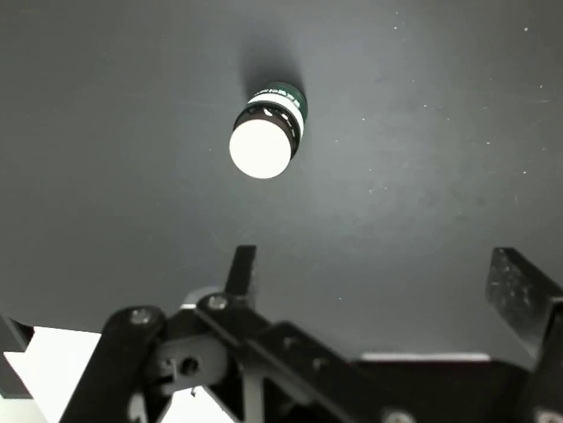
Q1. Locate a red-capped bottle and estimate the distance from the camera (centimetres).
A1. no red-capped bottle visible

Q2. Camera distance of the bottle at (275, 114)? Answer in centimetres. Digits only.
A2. 38.1

